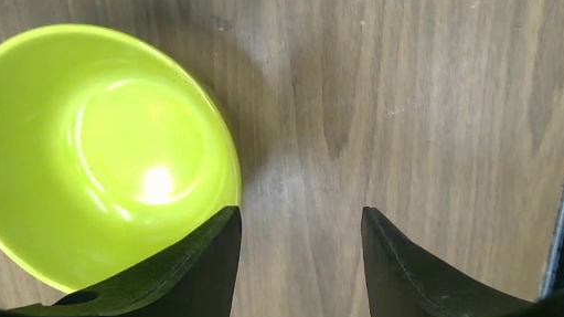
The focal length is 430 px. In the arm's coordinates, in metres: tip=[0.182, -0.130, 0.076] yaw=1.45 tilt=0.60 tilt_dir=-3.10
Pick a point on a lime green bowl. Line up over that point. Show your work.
Lime green bowl: at (98, 154)
Spot straight below the gripper: (320, 164)
Error right in the image ≈ -0.108 m
Error up in the image ≈ 0.005 m
Image right, in the arm's axes = (cos(yaw), sin(yaw)) = (cos(1.45), sin(1.45)) = (0.121, 0.993)
Image up, in the arm's axes = (-sin(yaw), cos(yaw)) = (-0.993, 0.121)
Move = error right · image right + error up · image up = -0.108 · (0.121, 0.993) + 0.005 · (-0.993, 0.121) = (-0.018, -0.107) m
Target = tip + move = (0.182, -0.130) + (-0.018, -0.107) = (0.164, -0.237) m
Distance to move = √((-0.018)² + (-0.107)²) = 0.109 m
Already lined up (within 0.02 m)? 0.109 ≥ 0.02, so no
